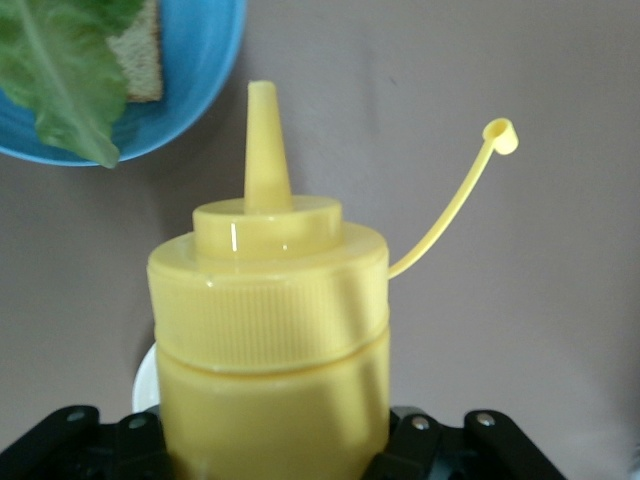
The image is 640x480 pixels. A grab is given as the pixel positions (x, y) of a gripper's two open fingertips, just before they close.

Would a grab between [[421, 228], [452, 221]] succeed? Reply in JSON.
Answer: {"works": true}

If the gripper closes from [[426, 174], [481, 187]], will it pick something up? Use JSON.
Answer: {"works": true}

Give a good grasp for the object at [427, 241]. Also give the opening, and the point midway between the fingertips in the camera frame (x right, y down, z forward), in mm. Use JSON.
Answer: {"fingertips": [[413, 219], [467, 219]], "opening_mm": 42, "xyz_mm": [86, -16, 279]}

